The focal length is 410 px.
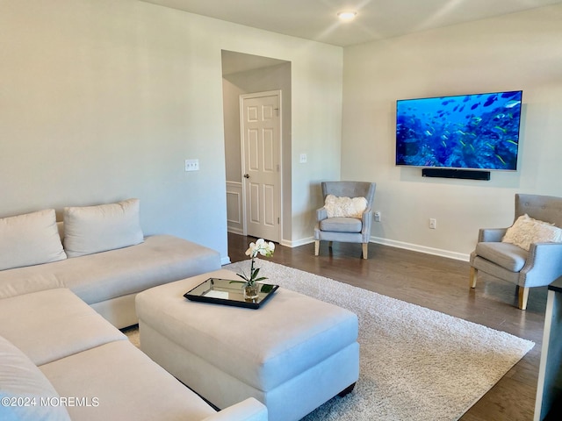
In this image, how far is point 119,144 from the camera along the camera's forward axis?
367 centimetres

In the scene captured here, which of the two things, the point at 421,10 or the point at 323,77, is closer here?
the point at 421,10

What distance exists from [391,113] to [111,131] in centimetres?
334

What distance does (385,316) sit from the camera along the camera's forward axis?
3201 millimetres

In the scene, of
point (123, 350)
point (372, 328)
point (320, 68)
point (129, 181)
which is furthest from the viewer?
point (320, 68)

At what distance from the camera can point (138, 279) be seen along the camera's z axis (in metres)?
2.93

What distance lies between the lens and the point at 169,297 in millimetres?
2354

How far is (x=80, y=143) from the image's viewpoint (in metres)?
3.44

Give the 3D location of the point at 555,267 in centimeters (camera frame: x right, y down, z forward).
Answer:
(224, 47, 331)

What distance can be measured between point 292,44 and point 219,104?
137 centimetres

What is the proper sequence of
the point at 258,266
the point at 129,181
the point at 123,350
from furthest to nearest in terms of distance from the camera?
the point at 258,266, the point at 129,181, the point at 123,350

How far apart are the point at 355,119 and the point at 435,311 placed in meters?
3.09

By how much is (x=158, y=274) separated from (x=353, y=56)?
4001mm

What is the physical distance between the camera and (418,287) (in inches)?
152

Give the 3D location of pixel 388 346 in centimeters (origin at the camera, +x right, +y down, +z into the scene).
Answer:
(73, 92, 273)

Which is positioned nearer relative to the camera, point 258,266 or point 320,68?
point 258,266

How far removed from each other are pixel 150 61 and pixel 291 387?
3.17 meters

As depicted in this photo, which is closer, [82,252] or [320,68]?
[82,252]

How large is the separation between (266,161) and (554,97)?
10.9ft

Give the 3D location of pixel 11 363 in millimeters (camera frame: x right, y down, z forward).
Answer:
(-764, 435, 1150)

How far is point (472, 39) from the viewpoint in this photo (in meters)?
4.35

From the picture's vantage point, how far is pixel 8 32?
9.84ft

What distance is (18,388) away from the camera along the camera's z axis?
1025mm
